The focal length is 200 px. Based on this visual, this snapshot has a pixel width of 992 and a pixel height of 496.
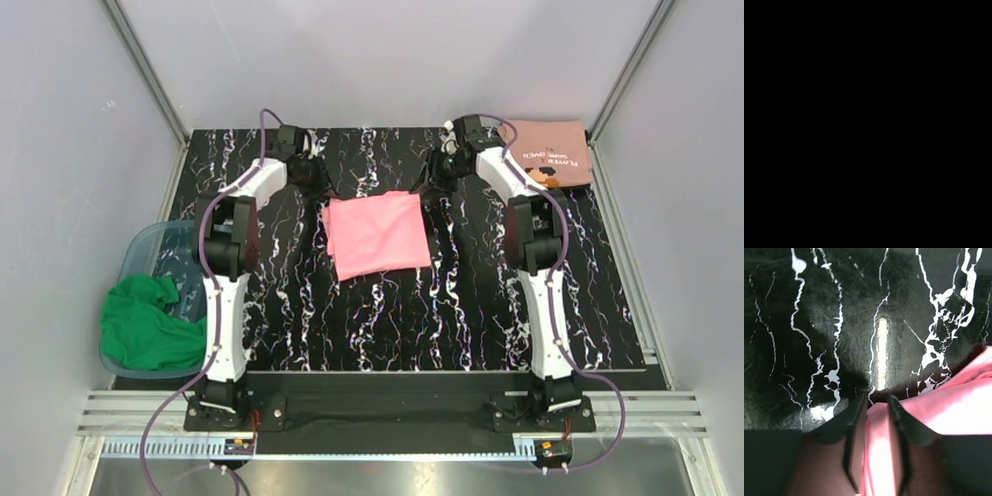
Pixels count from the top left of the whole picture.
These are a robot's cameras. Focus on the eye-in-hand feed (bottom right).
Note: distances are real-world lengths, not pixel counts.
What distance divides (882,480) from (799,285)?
0.156 meters

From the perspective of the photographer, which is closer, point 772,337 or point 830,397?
point 772,337

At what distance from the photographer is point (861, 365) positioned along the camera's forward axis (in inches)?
5.86

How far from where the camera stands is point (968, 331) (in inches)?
7.45

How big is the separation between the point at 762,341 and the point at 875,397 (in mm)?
91

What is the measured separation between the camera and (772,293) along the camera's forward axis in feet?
0.355

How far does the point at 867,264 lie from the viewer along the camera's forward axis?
4.92 inches

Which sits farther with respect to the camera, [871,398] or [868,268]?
[871,398]

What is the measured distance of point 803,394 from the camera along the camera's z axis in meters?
0.136

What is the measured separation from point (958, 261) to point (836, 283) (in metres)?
0.103

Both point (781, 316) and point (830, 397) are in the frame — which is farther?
point (830, 397)

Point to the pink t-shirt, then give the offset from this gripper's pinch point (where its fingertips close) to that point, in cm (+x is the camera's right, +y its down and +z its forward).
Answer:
(972, 398), offset (8.9, 0.3, 3.0)

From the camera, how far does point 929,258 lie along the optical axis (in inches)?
5.62

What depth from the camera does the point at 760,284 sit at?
105 millimetres

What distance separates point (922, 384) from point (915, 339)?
0.047 metres

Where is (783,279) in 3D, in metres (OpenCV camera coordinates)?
(-0.044, -0.049, 0.108)

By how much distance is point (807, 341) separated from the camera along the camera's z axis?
0.411 feet

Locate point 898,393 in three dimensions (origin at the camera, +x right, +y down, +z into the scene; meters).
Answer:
(0.027, 0.019, 0.176)
